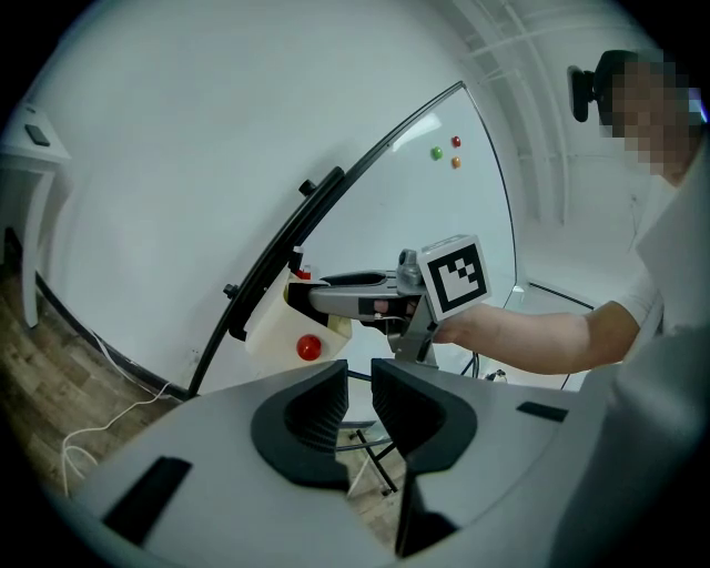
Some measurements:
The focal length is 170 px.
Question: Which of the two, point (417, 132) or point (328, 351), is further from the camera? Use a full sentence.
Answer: Measured from the camera, the farther of point (417, 132) and point (328, 351) is point (417, 132).

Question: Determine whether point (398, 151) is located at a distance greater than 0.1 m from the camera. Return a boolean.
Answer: true

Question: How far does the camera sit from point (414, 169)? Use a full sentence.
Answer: Measured from the camera, point (414, 169) is 0.298 m away.

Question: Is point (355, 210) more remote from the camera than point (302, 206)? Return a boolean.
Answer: true

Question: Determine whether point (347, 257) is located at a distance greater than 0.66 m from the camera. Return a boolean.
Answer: false

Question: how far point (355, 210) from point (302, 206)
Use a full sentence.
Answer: The segment joining point (355, 210) and point (302, 206) has a length of 0.092 m.

